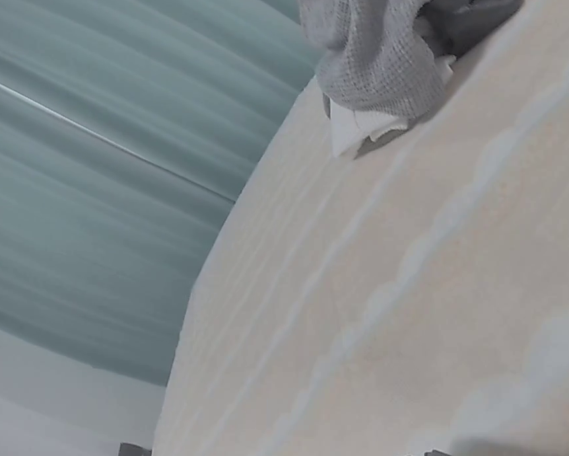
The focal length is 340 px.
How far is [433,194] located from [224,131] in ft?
4.689

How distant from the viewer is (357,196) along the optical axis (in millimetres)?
241

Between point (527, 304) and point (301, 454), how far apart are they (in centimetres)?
14.5

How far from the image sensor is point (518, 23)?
15.6cm

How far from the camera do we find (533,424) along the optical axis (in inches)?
2.47

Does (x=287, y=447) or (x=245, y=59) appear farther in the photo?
(x=245, y=59)

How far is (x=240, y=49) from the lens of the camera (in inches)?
52.08

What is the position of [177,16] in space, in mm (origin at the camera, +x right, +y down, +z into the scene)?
(-452, -790, 1267)

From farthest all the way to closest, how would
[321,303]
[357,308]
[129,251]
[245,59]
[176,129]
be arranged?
1. [129,251]
2. [176,129]
3. [245,59]
4. [321,303]
5. [357,308]

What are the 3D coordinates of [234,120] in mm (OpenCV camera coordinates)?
(-218, -439, 1467)

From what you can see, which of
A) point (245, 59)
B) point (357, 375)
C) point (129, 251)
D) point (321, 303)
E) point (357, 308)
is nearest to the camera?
point (357, 375)

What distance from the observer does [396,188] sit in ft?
0.636

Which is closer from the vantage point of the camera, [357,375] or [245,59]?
[357,375]

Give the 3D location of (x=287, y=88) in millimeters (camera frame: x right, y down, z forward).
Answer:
(-10, -554, 1386)

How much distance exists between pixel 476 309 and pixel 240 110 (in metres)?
1.457

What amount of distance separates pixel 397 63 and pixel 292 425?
0.213m

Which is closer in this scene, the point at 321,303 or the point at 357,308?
the point at 357,308

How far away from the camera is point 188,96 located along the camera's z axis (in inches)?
56.13

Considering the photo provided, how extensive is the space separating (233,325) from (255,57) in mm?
1177

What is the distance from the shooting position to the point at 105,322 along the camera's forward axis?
216.3 centimetres

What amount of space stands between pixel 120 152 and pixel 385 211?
64.11 inches

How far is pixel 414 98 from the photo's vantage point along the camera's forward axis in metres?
0.183

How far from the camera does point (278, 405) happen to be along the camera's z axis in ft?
0.712
